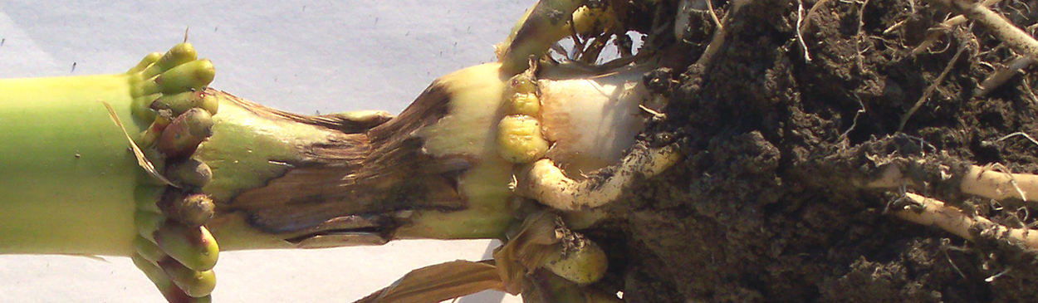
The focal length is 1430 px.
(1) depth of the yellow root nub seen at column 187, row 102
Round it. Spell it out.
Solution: twenty-two centimetres
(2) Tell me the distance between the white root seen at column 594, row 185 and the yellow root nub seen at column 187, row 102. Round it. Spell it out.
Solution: six centimetres
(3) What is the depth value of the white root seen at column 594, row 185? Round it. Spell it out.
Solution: twenty-two centimetres
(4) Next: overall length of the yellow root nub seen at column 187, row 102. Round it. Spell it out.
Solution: one centimetre
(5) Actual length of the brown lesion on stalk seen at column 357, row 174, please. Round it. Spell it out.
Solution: four centimetres
